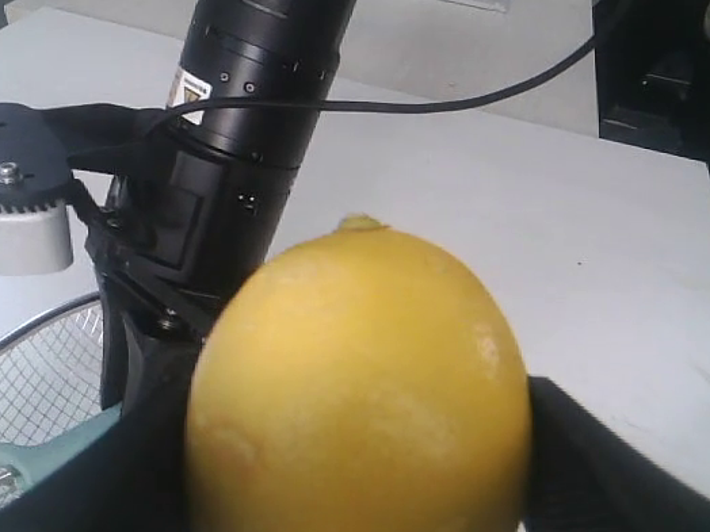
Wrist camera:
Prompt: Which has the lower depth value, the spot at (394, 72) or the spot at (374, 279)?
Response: The spot at (374, 279) sits closer.

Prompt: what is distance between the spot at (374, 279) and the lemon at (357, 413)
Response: Best guess: 2.1 centimeters.

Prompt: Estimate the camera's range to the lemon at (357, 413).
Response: Depth: 9.1 centimeters.

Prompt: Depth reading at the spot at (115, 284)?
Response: Looks like 26.9 centimeters.

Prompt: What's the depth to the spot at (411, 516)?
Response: Roughly 9.1 centimeters from the viewpoint.

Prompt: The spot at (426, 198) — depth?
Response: Depth: 57.3 centimeters.

